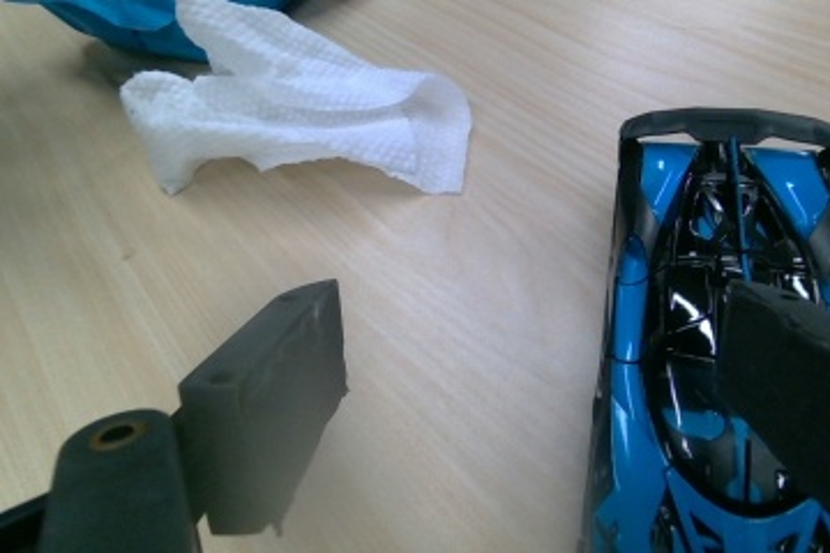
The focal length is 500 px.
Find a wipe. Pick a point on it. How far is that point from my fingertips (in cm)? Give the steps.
Where the fingertips would meet: pixel (527, 305), depth ≈ 11.2 cm
Wipe: pixel (293, 102), depth ≈ 20.6 cm
Ahead = object depth - fingertip depth = 20.6 - 11.2 = 9.4 cm
Right of the fingertips ≈ -8.9 cm
Down from the fingertips ≈ -7.8 cm
Total distance = √(ahead² + right² + down²) = √(9.4² + (-8.9)² + (-7.8)²) = 15.1 cm
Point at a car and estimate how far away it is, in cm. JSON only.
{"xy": [732, 201], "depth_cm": 14.3}
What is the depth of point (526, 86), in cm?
23.2
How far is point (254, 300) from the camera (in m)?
0.181
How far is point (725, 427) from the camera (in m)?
0.114
